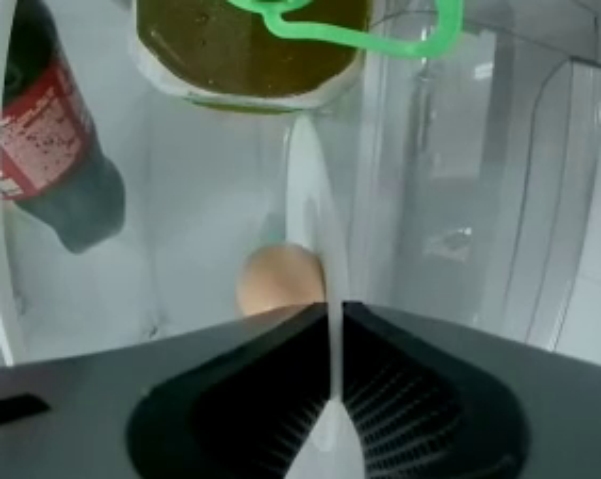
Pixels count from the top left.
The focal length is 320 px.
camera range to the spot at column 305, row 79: 107 millimeters.
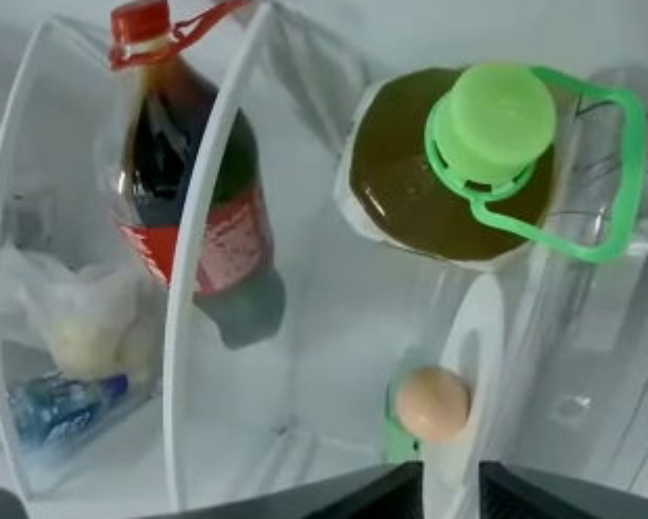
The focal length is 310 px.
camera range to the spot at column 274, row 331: 366 millimeters.
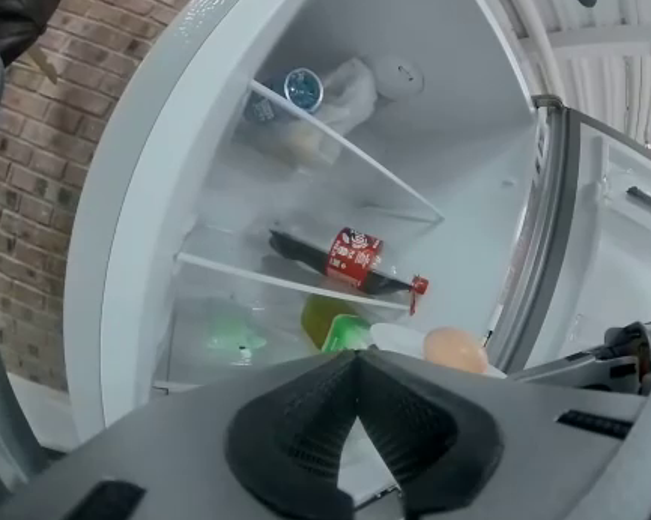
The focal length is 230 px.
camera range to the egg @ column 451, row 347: 160 millimeters.
